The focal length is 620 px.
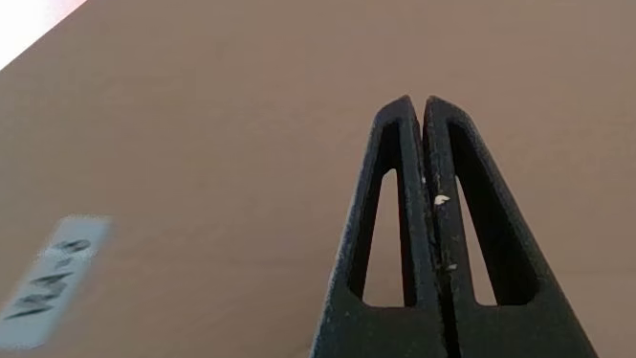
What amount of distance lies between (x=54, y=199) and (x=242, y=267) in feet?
0.186

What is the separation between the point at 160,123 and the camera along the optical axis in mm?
191

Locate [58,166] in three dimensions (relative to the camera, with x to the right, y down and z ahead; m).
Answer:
(-0.070, -0.004, 0.175)

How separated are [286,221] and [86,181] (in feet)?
0.185

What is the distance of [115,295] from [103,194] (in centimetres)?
3.7

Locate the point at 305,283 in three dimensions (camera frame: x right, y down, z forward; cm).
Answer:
(-0.2, 2.3, 13.7)

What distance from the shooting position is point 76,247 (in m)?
0.151

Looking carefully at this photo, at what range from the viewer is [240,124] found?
19.1 cm

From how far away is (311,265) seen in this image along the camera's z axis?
142 mm

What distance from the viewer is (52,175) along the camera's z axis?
0.565 ft

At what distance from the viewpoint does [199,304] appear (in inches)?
5.28

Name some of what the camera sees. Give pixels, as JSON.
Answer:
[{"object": "white label", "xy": [46, 283]}]

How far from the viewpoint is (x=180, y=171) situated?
6.84 inches

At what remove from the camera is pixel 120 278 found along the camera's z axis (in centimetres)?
14.2
